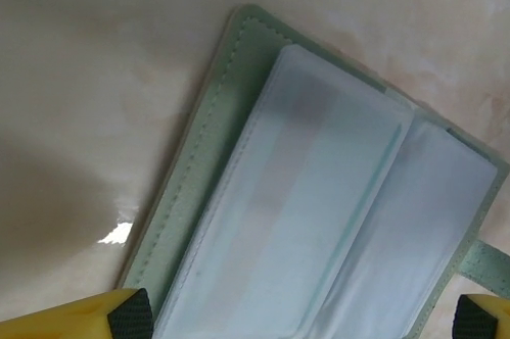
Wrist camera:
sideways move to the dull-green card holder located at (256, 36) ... 13mm to the left
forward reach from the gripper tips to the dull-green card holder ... 42mm
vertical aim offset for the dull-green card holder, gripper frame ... 56mm up
